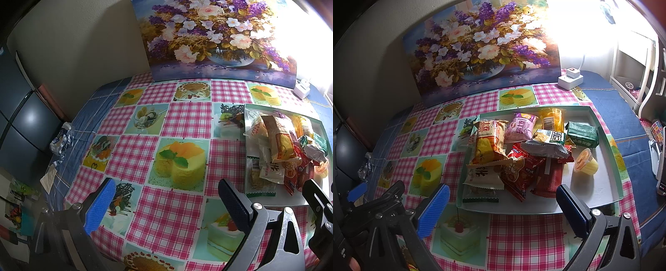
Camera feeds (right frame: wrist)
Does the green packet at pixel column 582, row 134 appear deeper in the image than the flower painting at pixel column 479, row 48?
no
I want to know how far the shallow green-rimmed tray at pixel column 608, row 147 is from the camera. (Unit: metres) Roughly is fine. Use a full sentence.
The estimated depth of the shallow green-rimmed tray at pixel column 608, row 147 from the camera is 0.19 m.
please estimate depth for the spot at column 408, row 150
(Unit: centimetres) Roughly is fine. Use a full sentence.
The distance between the lens and the spot at column 408, row 150 is 37 cm.
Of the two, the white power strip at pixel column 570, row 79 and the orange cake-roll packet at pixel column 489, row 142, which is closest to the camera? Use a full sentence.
Between the white power strip at pixel column 570, row 79 and the orange cake-roll packet at pixel column 489, row 142, the lens is nearest to the orange cake-roll packet.
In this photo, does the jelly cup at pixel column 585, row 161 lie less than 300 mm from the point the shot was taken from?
yes
